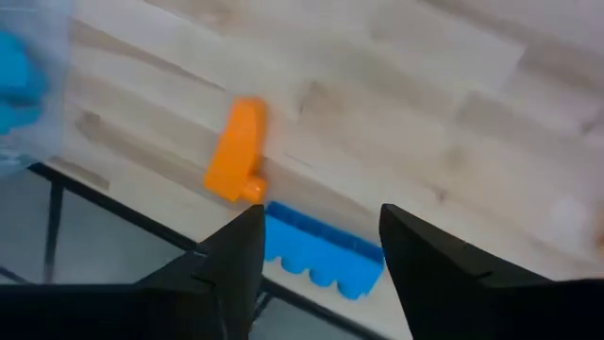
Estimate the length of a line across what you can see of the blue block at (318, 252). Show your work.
Real span ≈ 5.4 cm
Opposite edges: (309, 274), (330, 226)
Span in pixels = √((330 - 309)² + (274 - 226)²) = 52 px
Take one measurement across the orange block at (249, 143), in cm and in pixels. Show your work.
Real span ≈ 10.0 cm
Opposite edges: (229, 199), (265, 102)
Span in pixels = √((265 - 229)² + (199 - 102)²) = 103 px
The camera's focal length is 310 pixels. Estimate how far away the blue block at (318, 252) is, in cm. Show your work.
Depth = focal length × real span / span in pixels = 310 × 5.4 / 52 = 32.2 cm
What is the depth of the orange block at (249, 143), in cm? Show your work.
Depth = focal length × real span / span in pixels = 310 × 10.0 / 103 = 30.1 cm
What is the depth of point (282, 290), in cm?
36.7
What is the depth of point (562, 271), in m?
0.283
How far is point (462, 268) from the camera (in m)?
0.063
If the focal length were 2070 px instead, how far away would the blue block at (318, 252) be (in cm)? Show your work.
Depth = focal length × real span / span in pixels = 2070 × 5.4 / 52 = 215.0 cm
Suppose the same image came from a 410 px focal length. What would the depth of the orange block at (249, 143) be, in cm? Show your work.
Depth = focal length × real span / span in pixels = 410 × 10.0 / 103 = 39.8 cm
